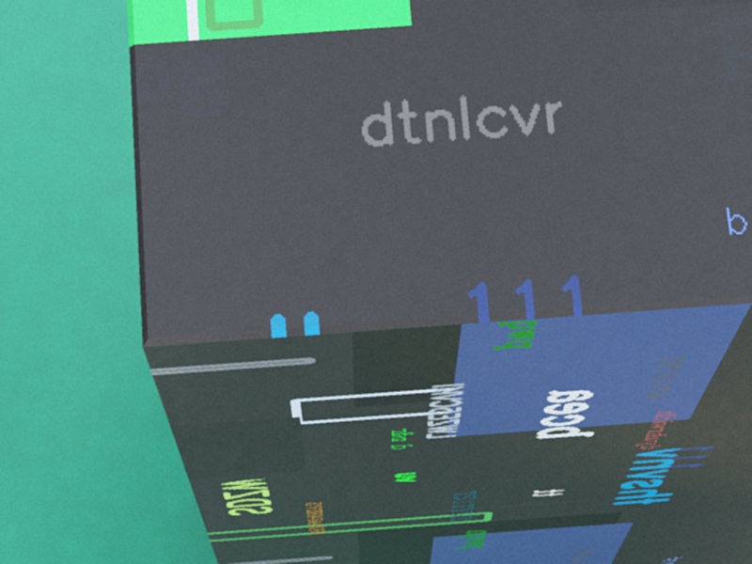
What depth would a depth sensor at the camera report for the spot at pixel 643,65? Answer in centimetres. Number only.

28.9

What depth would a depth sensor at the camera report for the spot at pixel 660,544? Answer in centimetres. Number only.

42.9

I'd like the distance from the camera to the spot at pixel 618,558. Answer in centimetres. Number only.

44.0

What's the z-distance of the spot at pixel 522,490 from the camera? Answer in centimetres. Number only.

37.3

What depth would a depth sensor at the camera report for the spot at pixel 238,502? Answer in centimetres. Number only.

36.6

